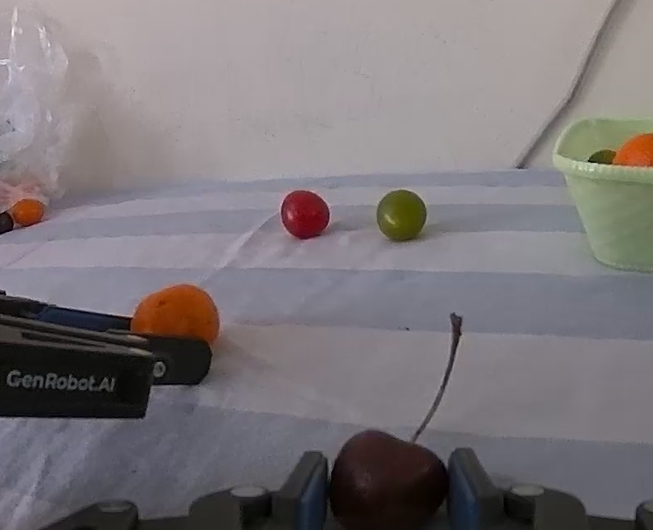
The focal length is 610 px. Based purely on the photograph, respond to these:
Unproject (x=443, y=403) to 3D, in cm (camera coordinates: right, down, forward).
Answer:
(3.8, 4.6, 19.5)

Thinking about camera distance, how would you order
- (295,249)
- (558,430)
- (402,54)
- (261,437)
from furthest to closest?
1. (402,54)
2. (295,249)
3. (261,437)
4. (558,430)

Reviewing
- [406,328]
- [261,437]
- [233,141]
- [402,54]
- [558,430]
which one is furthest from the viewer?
[233,141]

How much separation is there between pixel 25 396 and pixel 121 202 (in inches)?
18.26

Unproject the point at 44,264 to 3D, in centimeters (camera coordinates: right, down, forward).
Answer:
(-20.8, -0.4, 41.9)

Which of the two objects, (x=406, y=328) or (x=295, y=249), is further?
(x=295, y=249)

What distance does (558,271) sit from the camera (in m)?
0.272

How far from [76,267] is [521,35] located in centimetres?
38.6

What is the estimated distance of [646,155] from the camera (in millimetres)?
240

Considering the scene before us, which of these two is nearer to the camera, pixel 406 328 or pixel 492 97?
pixel 406 328

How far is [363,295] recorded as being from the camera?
0.924 ft

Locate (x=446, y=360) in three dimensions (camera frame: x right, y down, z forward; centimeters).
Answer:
(4.4, 3.5, 21.9)

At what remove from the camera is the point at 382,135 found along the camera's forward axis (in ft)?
1.773

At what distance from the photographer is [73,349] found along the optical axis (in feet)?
0.491

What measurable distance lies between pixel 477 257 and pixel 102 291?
211 mm

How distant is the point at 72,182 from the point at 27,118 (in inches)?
3.70

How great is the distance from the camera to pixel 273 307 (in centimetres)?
28.4

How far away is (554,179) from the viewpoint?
44.9 cm

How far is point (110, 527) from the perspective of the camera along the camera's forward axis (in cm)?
7.9

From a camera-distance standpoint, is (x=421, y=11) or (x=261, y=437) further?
(x=421, y=11)

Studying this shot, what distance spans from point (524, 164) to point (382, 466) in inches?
17.11

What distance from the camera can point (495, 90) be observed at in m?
0.491

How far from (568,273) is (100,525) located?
0.243m
